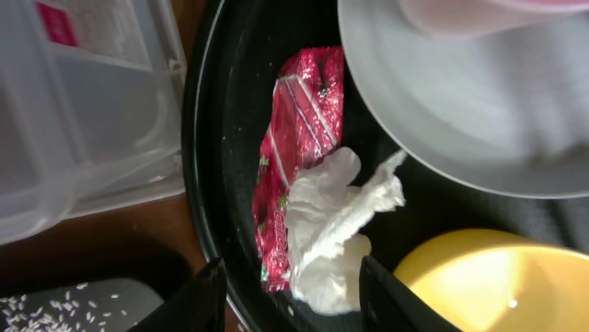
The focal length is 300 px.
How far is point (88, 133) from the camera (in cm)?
19.1
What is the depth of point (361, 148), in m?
0.168
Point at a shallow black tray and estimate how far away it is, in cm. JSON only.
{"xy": [254, 32], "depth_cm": 16.4}
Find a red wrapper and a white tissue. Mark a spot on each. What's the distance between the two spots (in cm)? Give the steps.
Red wrapper: pixel (304, 134), depth ≈ 15.7 cm
White tissue: pixel (332, 207), depth ≈ 15.1 cm
Gap across the image ≈ 4.0 cm
Depth gap = 15.7 − 15.1 = 0.6 cm
Total distance = √(gap across the image² + depth gap²) = √(4.0² + 0.6²) = 4.0 cm
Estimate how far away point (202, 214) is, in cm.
17.1
